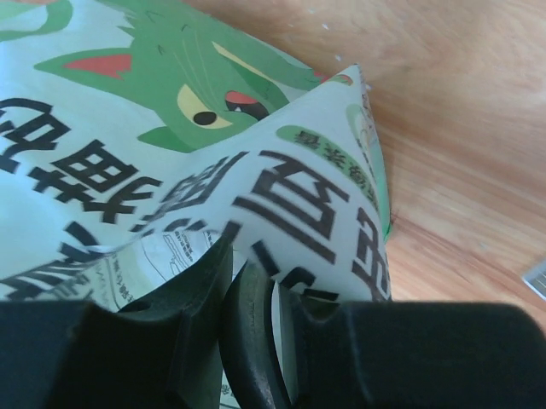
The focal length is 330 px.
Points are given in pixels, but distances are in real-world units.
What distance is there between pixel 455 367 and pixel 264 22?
0.246 meters

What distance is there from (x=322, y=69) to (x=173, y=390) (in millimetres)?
210

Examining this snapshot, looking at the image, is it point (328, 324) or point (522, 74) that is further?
point (522, 74)

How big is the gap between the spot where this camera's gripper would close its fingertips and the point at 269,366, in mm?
67

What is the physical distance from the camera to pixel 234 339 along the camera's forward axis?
0.301ft

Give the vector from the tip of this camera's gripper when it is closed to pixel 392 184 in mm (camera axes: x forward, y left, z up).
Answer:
(78, -90, 32)

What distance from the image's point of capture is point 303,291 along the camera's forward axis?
0.281ft

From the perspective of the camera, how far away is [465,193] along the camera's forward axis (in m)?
0.207

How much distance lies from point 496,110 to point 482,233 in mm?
77

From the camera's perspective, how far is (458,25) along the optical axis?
178 millimetres

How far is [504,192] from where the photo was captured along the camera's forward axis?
0.195 m

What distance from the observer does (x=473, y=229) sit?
21.2 centimetres

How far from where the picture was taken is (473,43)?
17.7 centimetres

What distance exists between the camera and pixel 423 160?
0.212 m

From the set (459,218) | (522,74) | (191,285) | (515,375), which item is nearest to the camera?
(515,375)

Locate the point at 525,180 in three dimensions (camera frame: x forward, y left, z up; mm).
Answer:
(188, -146, 13)

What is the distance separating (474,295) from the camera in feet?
0.745

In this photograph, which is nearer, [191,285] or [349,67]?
[191,285]

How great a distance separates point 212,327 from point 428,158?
17.7cm

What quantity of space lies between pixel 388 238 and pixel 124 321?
9.01 inches

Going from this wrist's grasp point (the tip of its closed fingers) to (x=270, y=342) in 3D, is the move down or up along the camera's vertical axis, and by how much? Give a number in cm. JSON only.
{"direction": "down", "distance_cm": 1.9}

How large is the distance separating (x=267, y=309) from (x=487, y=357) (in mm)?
74

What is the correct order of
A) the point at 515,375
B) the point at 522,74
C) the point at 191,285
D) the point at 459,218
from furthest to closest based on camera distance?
the point at 459,218
the point at 522,74
the point at 191,285
the point at 515,375

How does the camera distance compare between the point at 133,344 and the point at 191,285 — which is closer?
the point at 133,344

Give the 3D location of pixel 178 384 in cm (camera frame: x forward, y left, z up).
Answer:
(6.3, 1.8, -3.5)

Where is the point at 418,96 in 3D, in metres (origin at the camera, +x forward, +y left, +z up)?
(0.200, -0.090, 0.064)

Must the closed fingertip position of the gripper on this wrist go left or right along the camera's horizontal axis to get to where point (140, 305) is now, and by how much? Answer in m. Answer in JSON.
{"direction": "left", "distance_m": 0.023}
